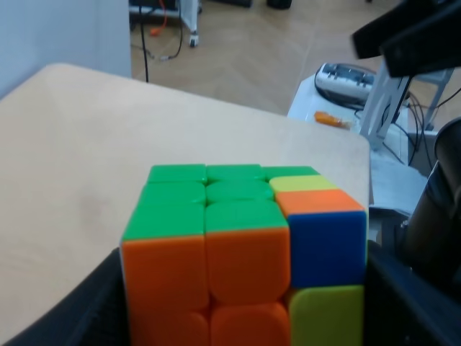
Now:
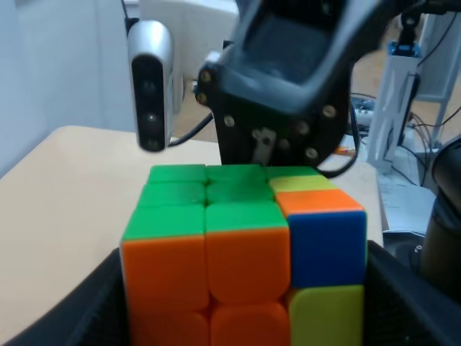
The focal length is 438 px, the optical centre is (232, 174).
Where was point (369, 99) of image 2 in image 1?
[368, 73]
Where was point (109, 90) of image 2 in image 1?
[104, 32]
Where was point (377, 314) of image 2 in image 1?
on the gripper
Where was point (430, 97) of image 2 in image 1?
[429, 78]
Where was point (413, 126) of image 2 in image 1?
[409, 106]
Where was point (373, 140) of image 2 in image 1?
[368, 115]
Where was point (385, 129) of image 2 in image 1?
[380, 106]
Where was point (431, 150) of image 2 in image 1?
[423, 131]
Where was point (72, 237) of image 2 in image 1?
[56, 178]
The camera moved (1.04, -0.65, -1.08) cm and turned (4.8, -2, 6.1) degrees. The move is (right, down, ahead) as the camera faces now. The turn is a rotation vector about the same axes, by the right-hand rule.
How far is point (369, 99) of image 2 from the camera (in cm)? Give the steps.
Same point in image 1: (368, 73)
Lens distortion: small
Corrected for the turn = (368, 73) rotated by (-4.8, 2, -6.1) degrees = (373, 96)
Shift in x = 373 − 369 = 4 px, too small to triangulate
Depth ≈ 131.0 cm
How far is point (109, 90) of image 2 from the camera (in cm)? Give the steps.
Same point in image 1: (104, 32)
Lens distortion: small
Corrected for the turn = (104, 32) rotated by (-4.8, 2, -6.1) degrees = (111, 86)
Shift in y = 86 − 90 = -4 px, too small to triangulate
Depth ≈ 113.5 cm
